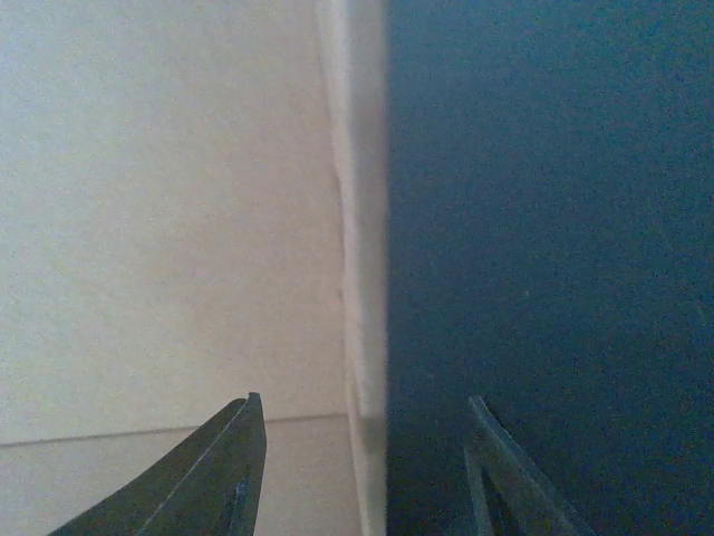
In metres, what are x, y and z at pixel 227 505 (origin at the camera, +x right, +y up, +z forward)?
(-0.022, -0.042, 0.077)

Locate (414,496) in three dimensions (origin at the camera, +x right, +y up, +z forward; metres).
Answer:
(0.021, -0.078, 0.148)

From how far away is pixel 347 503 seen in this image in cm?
16.1

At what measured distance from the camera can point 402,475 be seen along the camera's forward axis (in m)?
0.150

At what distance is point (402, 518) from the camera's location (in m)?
0.147

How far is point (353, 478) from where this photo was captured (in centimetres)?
16.5

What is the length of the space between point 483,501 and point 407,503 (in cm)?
7.5

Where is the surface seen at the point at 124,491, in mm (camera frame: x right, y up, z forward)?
(-30, -29, 57)

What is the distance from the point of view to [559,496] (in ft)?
0.183

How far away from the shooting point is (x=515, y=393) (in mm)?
154

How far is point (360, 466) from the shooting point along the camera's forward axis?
6.47 inches

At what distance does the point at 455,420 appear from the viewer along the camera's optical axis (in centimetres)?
15.5

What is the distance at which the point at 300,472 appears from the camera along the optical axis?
6.81 inches
